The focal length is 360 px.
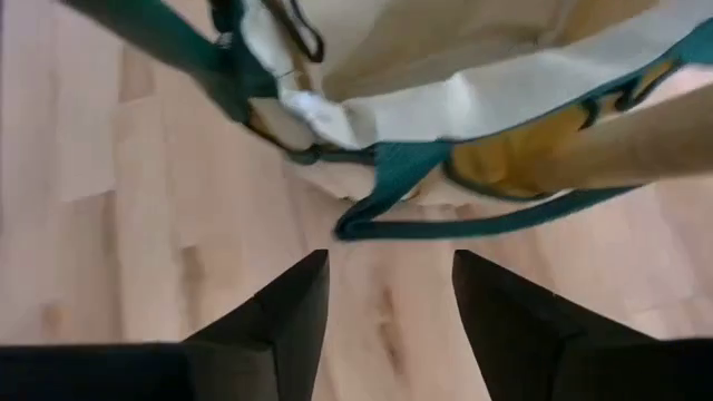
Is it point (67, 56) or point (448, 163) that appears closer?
point (448, 163)

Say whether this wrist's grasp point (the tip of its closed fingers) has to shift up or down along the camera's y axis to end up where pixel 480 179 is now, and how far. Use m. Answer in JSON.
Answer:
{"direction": "up", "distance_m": 0.026}

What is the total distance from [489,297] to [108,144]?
30.6cm

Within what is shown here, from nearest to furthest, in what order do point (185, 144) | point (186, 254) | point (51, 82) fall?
point (186, 254), point (185, 144), point (51, 82)

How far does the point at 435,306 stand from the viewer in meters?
0.222

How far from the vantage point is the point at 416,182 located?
0.117 m

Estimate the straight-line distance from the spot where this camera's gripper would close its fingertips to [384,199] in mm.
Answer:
19

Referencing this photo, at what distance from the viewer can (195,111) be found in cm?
27.5

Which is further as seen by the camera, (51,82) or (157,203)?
(51,82)

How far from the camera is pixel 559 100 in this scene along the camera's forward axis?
0.363 feet

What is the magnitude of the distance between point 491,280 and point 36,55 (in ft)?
1.344

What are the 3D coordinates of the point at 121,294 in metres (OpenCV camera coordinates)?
(-0.166, 0.065, 0.245)

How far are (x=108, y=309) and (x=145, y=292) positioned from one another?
2.8 cm

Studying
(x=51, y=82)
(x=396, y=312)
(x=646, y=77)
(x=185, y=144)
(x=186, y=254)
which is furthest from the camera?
(x=51, y=82)

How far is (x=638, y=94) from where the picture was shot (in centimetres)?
12.4

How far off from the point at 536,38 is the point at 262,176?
0.204 metres

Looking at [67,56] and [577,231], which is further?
[67,56]

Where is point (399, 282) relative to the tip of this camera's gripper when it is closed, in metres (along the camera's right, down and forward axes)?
(0.013, 0.034, 0.119)

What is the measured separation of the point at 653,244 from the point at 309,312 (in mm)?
236

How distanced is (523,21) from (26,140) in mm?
382

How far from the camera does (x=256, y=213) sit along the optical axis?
0.817 feet

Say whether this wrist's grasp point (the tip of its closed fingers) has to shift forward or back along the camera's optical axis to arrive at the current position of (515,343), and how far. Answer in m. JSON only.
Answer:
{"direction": "back", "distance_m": 0.037}

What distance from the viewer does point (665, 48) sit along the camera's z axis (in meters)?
0.106

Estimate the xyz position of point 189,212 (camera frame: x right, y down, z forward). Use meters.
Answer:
(-0.123, 0.009, 0.254)

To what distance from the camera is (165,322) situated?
0.776ft

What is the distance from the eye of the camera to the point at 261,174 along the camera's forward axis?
0.256 m

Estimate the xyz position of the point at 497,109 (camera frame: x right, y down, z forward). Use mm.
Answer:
(43, -29, 115)
